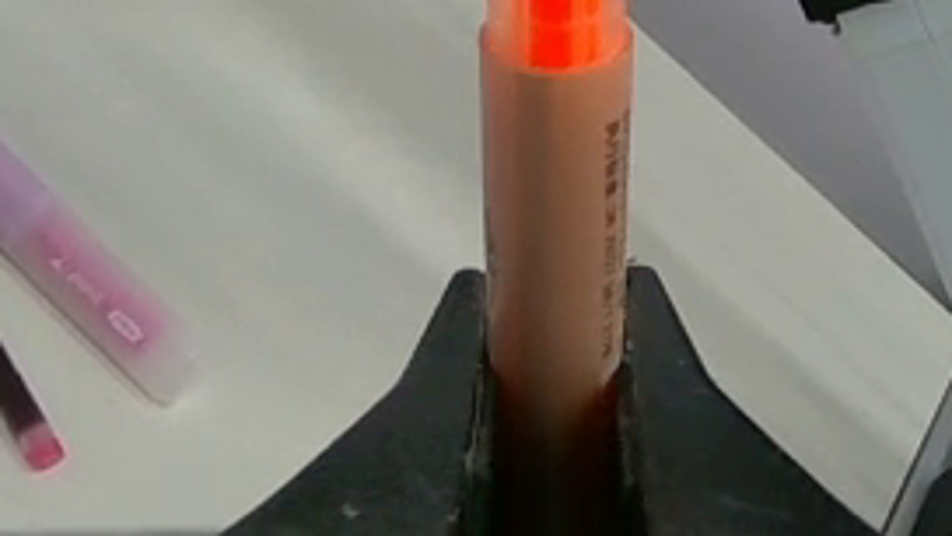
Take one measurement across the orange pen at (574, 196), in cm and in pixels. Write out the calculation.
Real size ≈ 1.1 cm
Opposite edges: (488, 196), (624, 196)
Size in the image = 624 - 488 = 136 px
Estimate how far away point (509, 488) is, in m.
0.117
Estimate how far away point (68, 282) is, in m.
0.438
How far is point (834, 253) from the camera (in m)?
0.756
